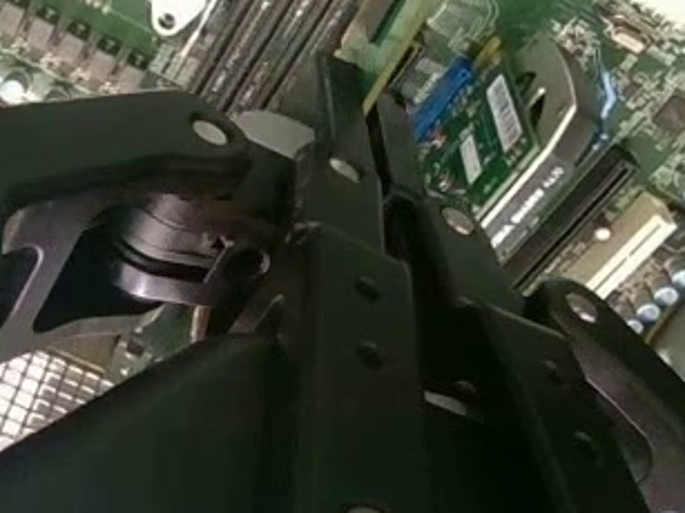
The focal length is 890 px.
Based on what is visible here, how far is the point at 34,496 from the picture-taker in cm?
6.5

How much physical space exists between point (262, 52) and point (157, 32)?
3.4 cm

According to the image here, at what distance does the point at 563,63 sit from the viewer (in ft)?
0.74

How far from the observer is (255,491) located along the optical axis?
76 millimetres

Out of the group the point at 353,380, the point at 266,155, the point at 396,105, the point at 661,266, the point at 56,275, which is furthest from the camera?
the point at 661,266

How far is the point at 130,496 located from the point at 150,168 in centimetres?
4.7

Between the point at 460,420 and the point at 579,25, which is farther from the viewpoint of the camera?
the point at 579,25

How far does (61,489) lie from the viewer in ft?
0.22

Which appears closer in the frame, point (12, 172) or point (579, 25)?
point (12, 172)

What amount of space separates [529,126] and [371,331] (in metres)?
0.14

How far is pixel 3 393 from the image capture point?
0.29 m

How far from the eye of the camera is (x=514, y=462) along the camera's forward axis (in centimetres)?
9.1

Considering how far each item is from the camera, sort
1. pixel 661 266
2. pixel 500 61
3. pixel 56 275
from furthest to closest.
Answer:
pixel 661 266, pixel 500 61, pixel 56 275

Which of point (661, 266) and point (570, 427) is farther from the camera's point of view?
point (661, 266)

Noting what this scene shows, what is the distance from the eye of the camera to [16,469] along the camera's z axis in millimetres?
67

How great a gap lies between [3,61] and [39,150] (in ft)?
0.67

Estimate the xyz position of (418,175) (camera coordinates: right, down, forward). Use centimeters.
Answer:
(1.3, -1.4, 15.0)

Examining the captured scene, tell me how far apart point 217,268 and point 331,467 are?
0.171 feet

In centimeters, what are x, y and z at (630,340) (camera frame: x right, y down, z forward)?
(4.0, 1.1, 12.7)

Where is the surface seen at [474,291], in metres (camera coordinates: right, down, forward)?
(0.017, 0.004, 0.120)

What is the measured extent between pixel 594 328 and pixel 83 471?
78 millimetres

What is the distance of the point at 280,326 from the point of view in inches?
3.79

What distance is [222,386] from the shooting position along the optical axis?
0.08 meters
